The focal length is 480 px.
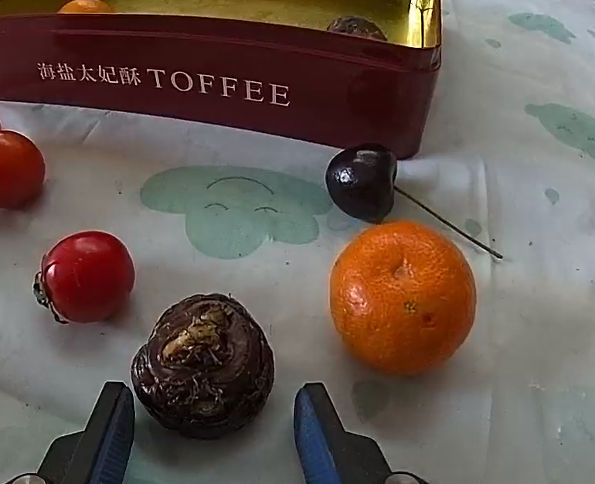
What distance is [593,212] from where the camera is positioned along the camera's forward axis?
0.188 m

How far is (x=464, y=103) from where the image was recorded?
0.744 feet

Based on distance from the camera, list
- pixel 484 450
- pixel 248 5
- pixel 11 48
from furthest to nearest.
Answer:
pixel 248 5, pixel 11 48, pixel 484 450

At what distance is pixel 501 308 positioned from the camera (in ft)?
0.501

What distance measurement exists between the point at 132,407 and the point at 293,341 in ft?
0.170

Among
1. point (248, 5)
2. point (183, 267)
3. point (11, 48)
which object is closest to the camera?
point (183, 267)

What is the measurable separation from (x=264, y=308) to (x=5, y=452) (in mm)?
91

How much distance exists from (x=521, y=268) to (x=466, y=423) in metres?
0.066

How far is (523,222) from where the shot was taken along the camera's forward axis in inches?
7.04

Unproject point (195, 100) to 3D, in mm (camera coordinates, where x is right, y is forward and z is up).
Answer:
(-41, 192, 60)

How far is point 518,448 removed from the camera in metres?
0.123

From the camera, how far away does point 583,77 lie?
0.270 m

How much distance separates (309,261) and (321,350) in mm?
33

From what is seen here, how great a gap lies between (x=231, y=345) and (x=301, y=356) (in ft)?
0.099

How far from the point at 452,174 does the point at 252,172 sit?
0.272 feet

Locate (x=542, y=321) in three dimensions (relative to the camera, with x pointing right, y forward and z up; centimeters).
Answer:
(8.7, 15.1, -2.6)

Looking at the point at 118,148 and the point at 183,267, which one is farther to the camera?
the point at 118,148

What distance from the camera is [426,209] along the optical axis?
0.169m

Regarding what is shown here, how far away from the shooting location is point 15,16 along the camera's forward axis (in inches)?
6.76

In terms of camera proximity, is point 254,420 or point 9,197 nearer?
point 254,420

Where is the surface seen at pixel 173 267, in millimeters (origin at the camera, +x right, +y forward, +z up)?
(-41, 153, -8)

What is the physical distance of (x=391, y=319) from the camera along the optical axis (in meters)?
0.116

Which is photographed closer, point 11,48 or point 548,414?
point 548,414
